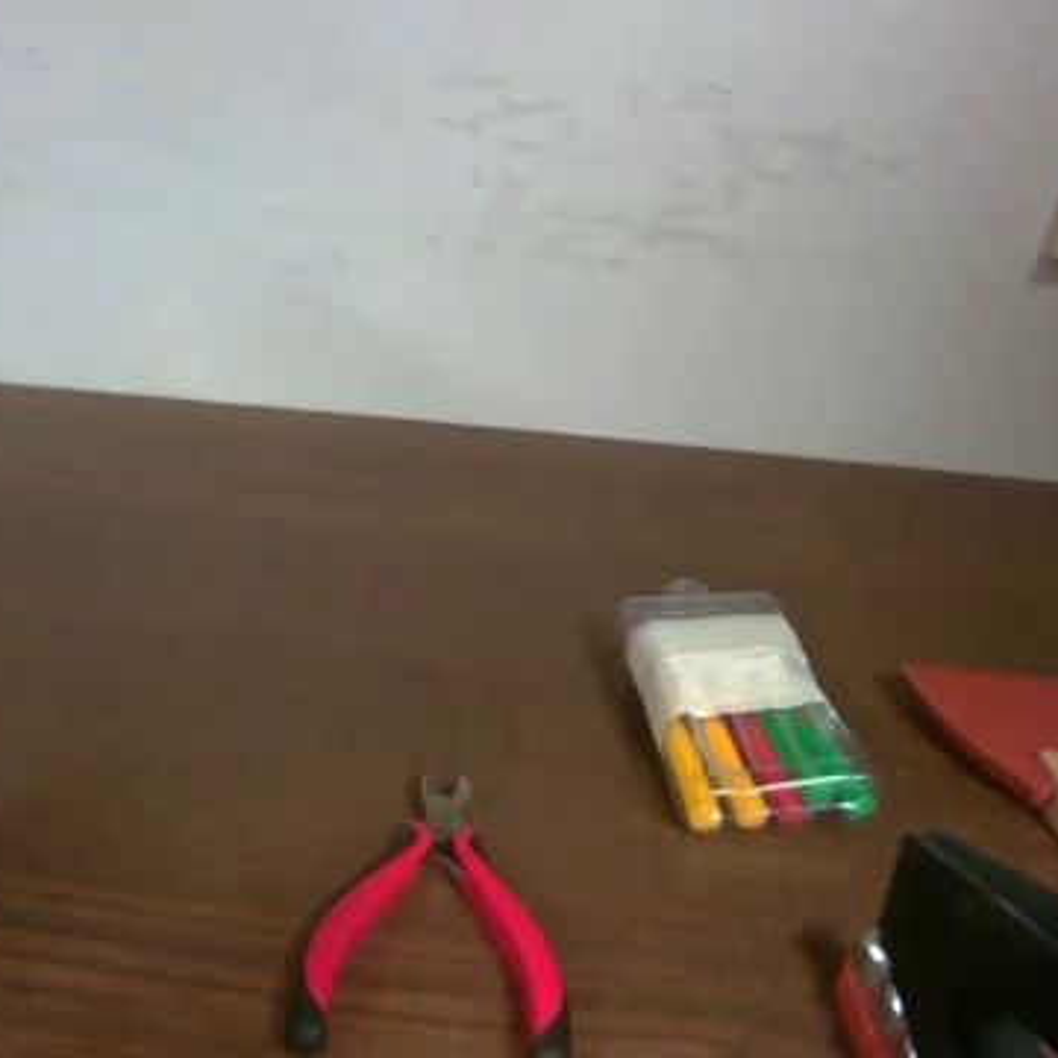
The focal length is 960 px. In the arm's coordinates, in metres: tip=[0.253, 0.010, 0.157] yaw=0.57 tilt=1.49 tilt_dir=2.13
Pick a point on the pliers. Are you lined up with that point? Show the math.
Pliers: at (442, 836)
Spot straight below the gripper: below the image
Gap right in the image ≈ 0.019 m
Gap up in the image ≈ 0.156 m
Image right, in the arm's axes = (cos(yaw), sin(yaw)) = (cos(0.57), sin(0.57)) = (0.842, 0.540)
Image up, in the arm's axes = (-sin(yaw), cos(yaw)) = (-0.540, 0.842)
Move = gap right * image right + gap up * image up = 0.019 * (0.842, 0.540) + 0.156 * (-0.540, 0.842) = (-0.068, 0.142) m
New position = tip + move = (0.253, 0.010) + (-0.068, 0.142) = (0.185, 0.152) m
Distance to move = sqrt((-0.068)^2 + 0.142^2) = 0.157 m
Lined up (within 0.02 m)? 0.157 >= 0.02, so no
